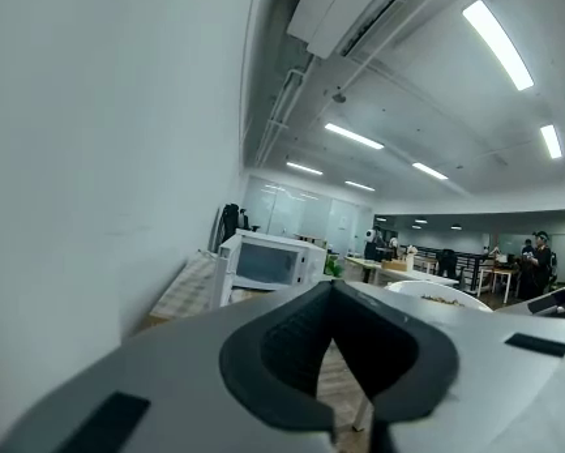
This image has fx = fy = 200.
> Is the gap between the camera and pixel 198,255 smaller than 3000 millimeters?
Yep.
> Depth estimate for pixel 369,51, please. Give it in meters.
1.646
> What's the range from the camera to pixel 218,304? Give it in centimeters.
55.5
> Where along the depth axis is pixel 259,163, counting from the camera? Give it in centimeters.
532.9
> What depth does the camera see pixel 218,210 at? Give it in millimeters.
2839
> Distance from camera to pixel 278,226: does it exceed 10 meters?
Nope.
